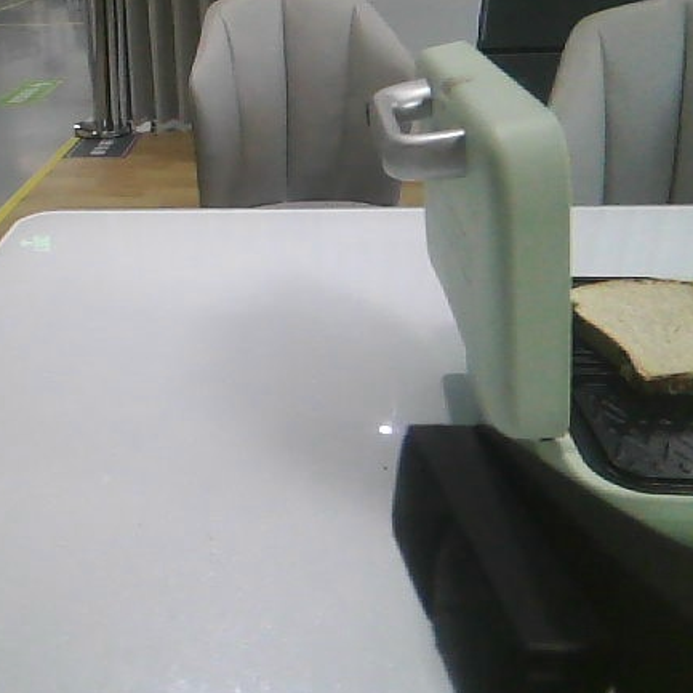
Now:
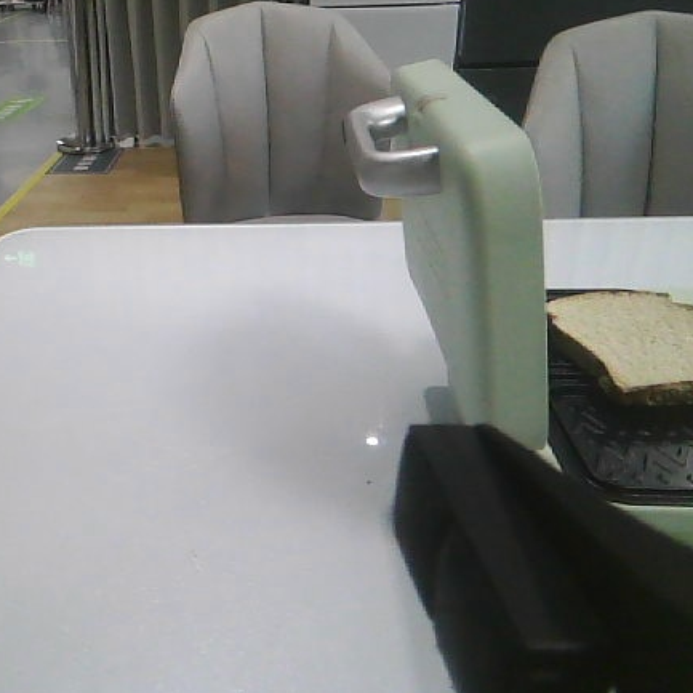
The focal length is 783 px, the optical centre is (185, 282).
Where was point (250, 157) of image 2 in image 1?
[268, 142]
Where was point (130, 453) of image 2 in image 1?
[146, 436]
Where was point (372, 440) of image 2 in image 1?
[385, 429]
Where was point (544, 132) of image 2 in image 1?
[569, 117]
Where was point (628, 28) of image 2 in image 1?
[655, 12]
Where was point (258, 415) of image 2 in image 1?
[274, 400]
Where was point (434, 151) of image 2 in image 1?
[460, 133]
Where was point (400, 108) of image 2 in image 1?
[426, 90]
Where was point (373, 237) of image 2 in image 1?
[393, 223]
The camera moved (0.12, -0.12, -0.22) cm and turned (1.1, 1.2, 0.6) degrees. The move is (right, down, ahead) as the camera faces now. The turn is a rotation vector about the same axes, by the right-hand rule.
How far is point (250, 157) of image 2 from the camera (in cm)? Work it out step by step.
Same point in image 1: (268, 142)
Lens distortion: small
Corrected for the turn = (268, 142) rotated by (-1.1, -1.2, -0.6) degrees = (250, 157)
Disparity in x = 250 - 250 = 0 px, too small to triangulate
Depth by eye ≈ 174.9 cm
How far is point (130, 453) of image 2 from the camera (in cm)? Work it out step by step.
Same point in image 1: (146, 436)
Lens distortion: small
Corrected for the turn = (146, 436) rotated by (-1.1, -1.2, -0.6) degrees = (131, 452)
Disparity in x = 131 - 130 = 1 px, too small to triangulate
Depth by eye ≈ 54.6 cm
